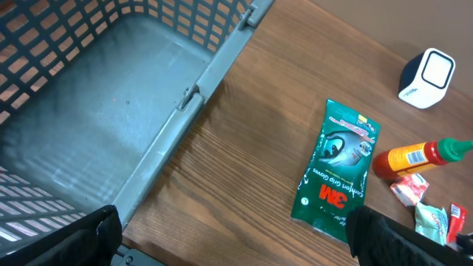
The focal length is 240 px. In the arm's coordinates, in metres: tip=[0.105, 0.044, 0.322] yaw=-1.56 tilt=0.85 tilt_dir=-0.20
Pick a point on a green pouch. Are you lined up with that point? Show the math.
Green pouch: pixel (332, 185)
Going straight down, the gripper lands at: (188, 224)
Error right in the picture ≈ 0.274 m
Error up in the picture ≈ 0.073 m
Picture right, in the arm's axes = (cos(yaw), sin(yaw)) = (cos(-1.56), sin(-1.56)) = (0.011, -1.000)
Picture up, in the arm's axes = (-sin(yaw), cos(yaw)) = (1.000, 0.011)
Move = error right × picture right + error up × picture up = 0.274 × (0.011, -1.000) + 0.073 × (1.000, 0.011) = (0.076, -0.273) m
Goal = tip + move = (0.105, 0.044) + (0.076, -0.273) = (0.181, -0.229) m
Length of the move = √(0.076² + (-0.273)²) = 0.283 m
Lined up (within 0.02 m)? 0.283 ≥ 0.02, so no
